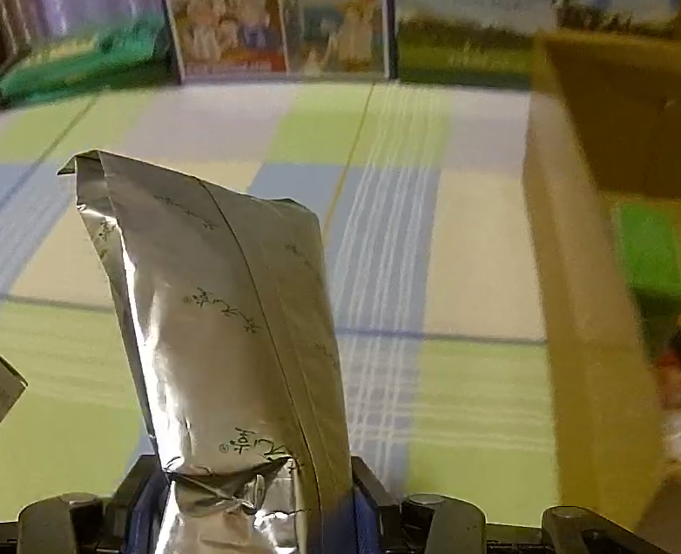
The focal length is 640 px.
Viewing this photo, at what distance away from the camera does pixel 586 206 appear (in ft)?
0.907

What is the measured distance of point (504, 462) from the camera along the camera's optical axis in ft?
1.058

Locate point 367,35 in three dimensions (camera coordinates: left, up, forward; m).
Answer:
(-0.031, 0.230, 0.595)

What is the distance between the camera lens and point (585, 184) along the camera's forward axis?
0.278 m

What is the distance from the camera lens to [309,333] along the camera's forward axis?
0.129 meters

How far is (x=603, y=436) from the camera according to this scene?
238 mm

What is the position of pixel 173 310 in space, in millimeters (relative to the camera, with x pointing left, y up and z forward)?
(29, -6, 111)

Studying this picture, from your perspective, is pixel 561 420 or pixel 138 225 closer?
pixel 138 225

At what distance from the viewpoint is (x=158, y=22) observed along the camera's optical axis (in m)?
0.654

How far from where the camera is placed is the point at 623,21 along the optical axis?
1.757 ft

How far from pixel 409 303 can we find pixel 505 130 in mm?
231

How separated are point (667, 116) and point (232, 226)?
0.411 meters

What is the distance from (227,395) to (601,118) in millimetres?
422

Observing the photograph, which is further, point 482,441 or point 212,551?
point 482,441

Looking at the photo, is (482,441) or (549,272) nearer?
(482,441)

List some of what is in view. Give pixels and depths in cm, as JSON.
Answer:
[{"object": "silver pouch", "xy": [225, 374], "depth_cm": 10.6}, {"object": "cardboard box", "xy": [591, 374], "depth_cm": 26.4}]

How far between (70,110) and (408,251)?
40.6 centimetres

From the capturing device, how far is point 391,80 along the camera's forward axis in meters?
0.624
